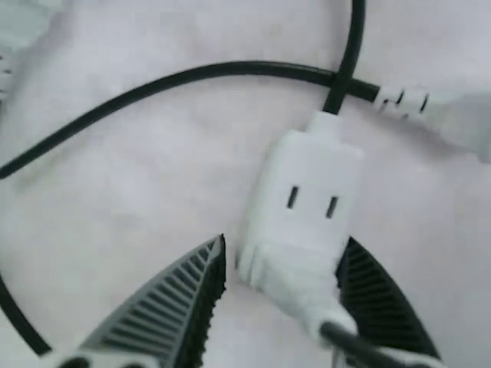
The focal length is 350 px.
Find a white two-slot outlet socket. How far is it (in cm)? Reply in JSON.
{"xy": [307, 211], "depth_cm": 12.2}
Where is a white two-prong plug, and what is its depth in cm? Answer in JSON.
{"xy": [449, 115], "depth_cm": 11.5}
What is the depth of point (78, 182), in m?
0.130
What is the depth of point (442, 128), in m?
0.116
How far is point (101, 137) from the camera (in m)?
0.126
